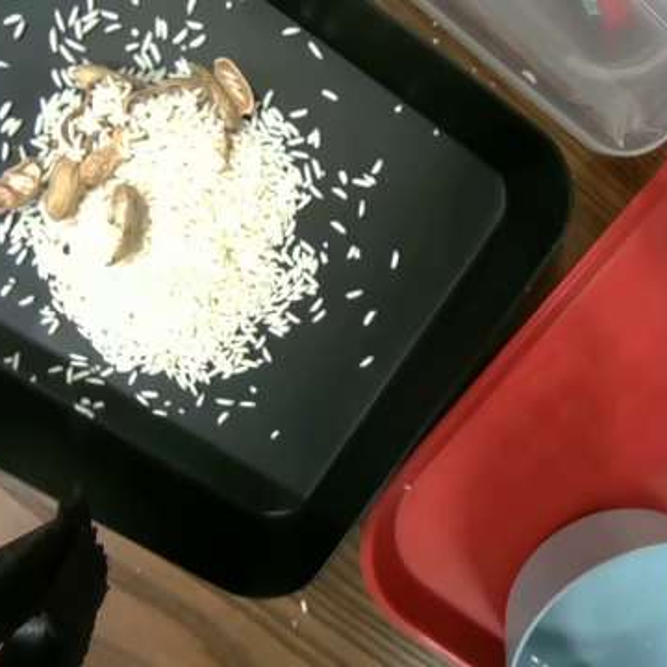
- Hey, is the hand aimed at the black tray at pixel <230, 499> to within about 5 centimeters? Yes or no?
- No.
- How far is the bowl at pixel <593, 614> from the tool's pointing line, up or down, in the wrist camera image?
- Down 15.6 centimeters.
- how much to nudge the hand left or right for the bowl at pixel <593, 614>
- Right 9.1 centimeters.
- From the tips of the fingers, how far forward along the approach axis is the bowl at pixel <593, 614>?
- ~11.4 centimeters.
